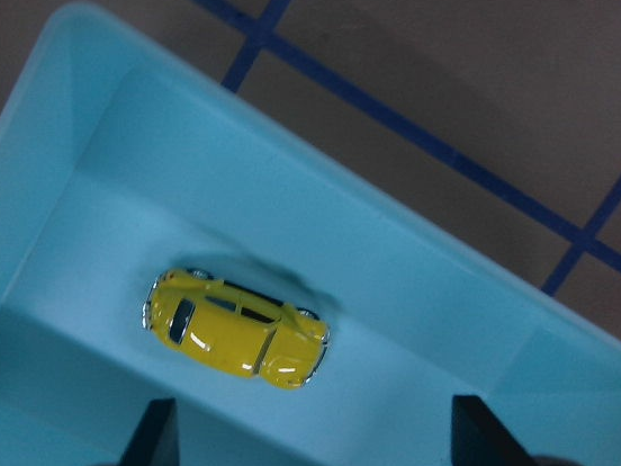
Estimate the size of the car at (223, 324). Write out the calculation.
Physical span ≈ 10.9 cm
Edge pixels: (147, 296), (320, 361)
Span in pixels = √((320 − 147)² + (361 − 296)²) = 185 px
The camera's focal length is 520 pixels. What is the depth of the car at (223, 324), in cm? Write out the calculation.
Depth = focal length × physical span / span in pixels = 520 × 10.9 / 185 = 30.6 cm
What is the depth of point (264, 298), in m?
0.312
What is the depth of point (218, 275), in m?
0.318
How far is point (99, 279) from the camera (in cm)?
31.5
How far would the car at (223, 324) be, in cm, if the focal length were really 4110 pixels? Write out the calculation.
Depth = focal length × physical span / span in pixels = 4110 × 10.9 / 185 = 242.2 cm
